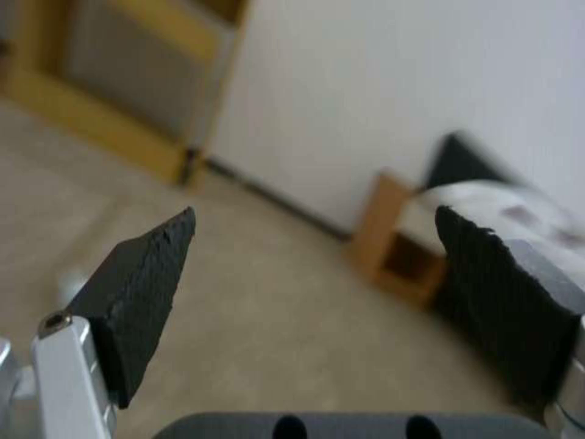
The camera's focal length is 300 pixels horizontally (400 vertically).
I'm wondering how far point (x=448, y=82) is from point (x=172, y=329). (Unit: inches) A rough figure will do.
Straight line: 73 in.
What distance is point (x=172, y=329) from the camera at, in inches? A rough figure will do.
Estimated at 26 in.
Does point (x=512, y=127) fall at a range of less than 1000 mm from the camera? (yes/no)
No
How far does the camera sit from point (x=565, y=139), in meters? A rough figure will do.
It's 2.06 m away.
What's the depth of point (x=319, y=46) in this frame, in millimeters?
Around 1598 mm.
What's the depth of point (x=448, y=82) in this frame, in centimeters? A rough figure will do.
The camera is 180 cm from point (x=448, y=82).
